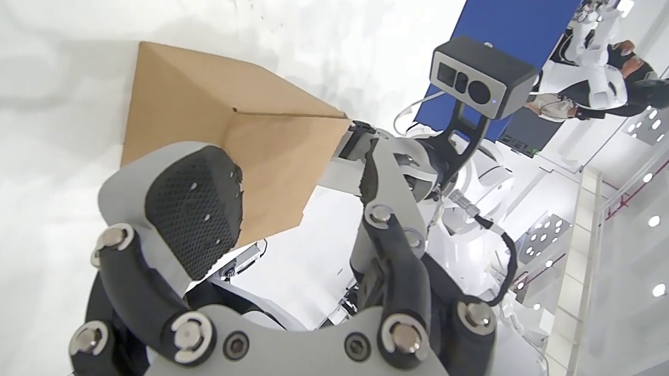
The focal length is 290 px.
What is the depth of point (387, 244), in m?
0.080
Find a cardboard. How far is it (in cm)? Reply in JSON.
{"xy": [284, 135], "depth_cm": 12.8}
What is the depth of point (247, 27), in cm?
18.1
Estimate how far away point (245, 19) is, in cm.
17.7
